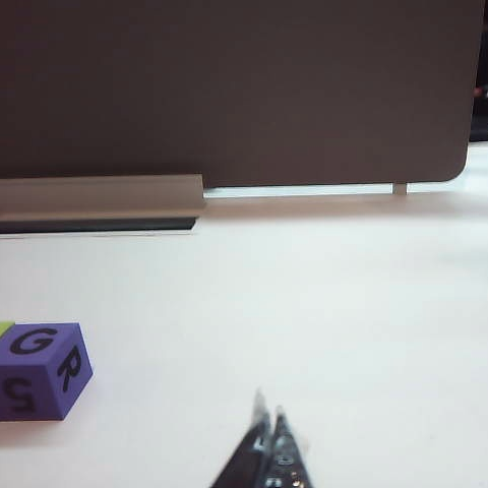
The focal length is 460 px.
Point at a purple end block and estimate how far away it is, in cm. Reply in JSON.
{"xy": [34, 371], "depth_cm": 31.4}
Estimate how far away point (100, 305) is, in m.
0.476
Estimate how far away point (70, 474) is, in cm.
28.9
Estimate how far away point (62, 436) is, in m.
0.318
